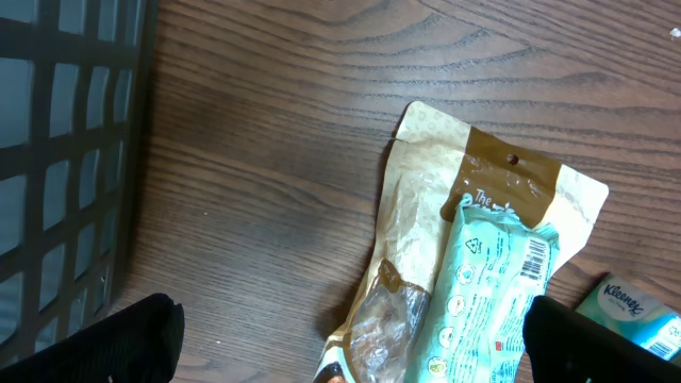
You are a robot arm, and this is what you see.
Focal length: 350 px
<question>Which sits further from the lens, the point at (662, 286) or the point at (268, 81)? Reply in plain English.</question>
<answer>The point at (662, 286) is deeper.</answer>
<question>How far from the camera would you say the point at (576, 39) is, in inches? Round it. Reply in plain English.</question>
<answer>8 inches, roughly.</answer>
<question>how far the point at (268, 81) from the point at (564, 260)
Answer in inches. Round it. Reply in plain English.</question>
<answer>approx 9 inches</answer>
